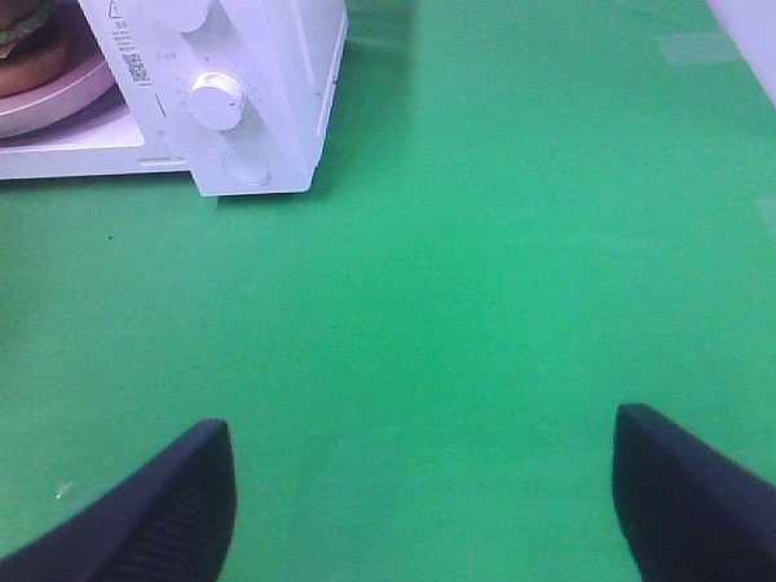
- Give the vertical distance between the gripper's pointing direction and the round button near 216,96 in the hand-mounted camera view. Use mm.
- 42 millimeters up.
- Work out how far left or right the round button near 216,96 is from the claw. Use mm.
- 130 millimeters left.
- gripper pushed 520 millimeters where it points... still short of the round button near 216,96? Answer yes or no.
- No.
